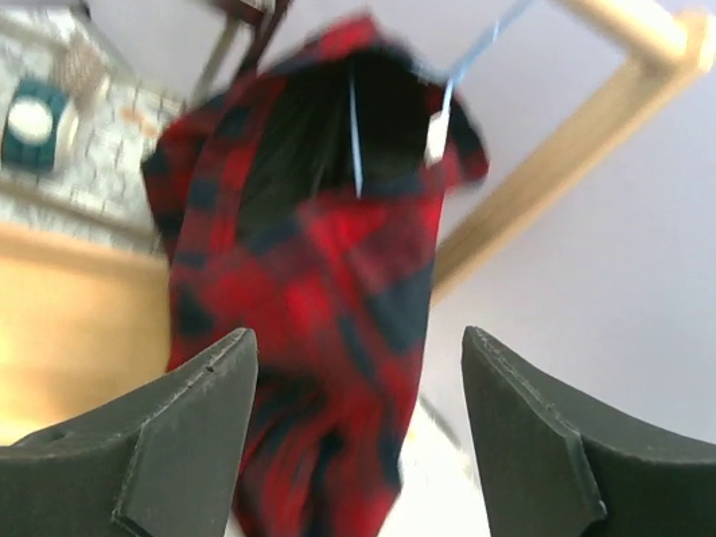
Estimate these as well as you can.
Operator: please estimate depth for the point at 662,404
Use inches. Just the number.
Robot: 24.2
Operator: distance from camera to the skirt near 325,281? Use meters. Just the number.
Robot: 0.343
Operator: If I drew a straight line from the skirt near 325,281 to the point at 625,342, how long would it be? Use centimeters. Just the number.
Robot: 44.2
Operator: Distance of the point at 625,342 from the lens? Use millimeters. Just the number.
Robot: 617
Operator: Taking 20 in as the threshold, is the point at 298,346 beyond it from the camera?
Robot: no
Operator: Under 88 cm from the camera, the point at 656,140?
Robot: yes
